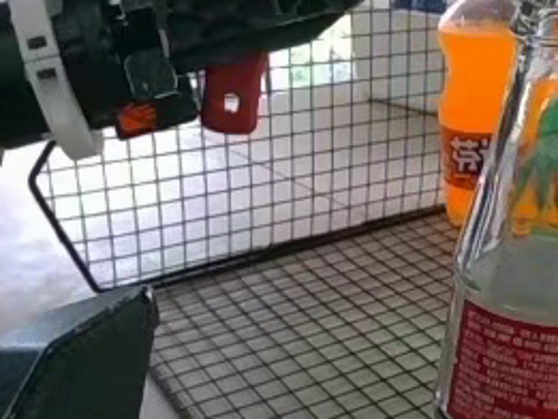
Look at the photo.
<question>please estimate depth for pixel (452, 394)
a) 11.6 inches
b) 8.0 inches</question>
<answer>b) 8.0 inches</answer>
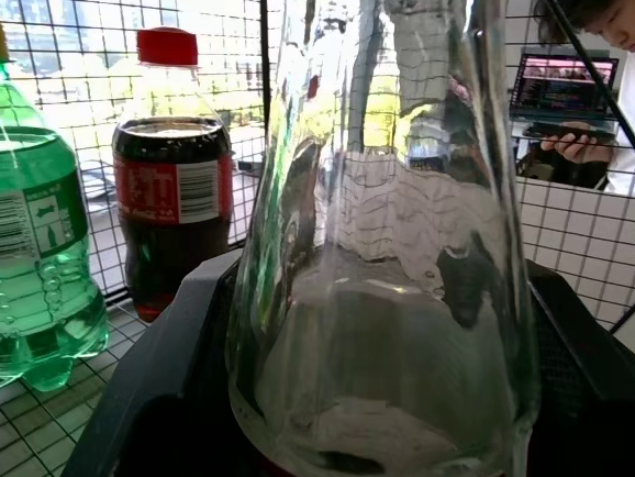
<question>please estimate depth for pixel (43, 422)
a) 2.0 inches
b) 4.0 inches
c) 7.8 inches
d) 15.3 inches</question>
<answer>c) 7.8 inches</answer>
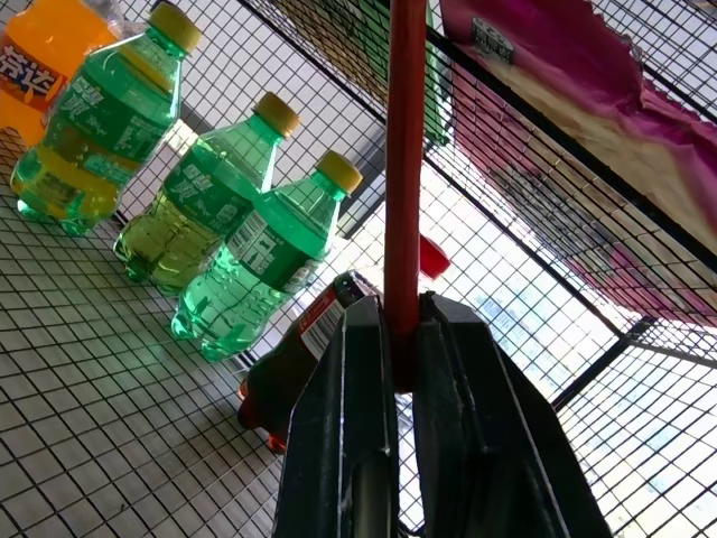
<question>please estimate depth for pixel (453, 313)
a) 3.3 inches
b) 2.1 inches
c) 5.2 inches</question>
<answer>a) 3.3 inches</answer>
